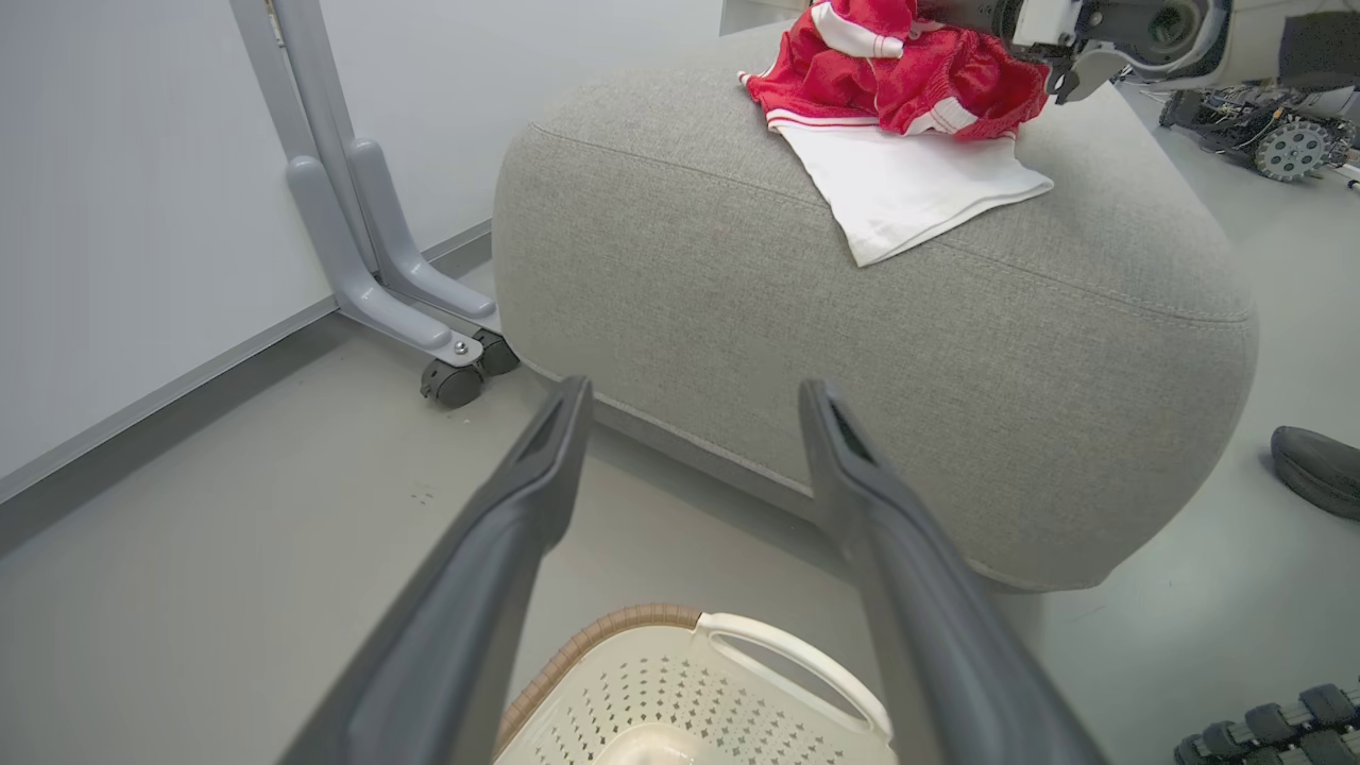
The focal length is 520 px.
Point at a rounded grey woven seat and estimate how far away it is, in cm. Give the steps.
Position in the image: (744, 275)
Edges: (547, 116), (1238, 414)
Size in pixels = √((1238 − 547)² + (414 − 116)²) = 753 px
Actual size ≈ 49.1 cm
Distance = focal length × actual size / size in pixels = 520 × 49.1 / 753 = 33.9 cm
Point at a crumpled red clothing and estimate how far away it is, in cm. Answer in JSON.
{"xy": [904, 81], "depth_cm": 32.2}
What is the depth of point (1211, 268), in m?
0.288
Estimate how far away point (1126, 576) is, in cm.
51.5
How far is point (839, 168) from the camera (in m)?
0.325
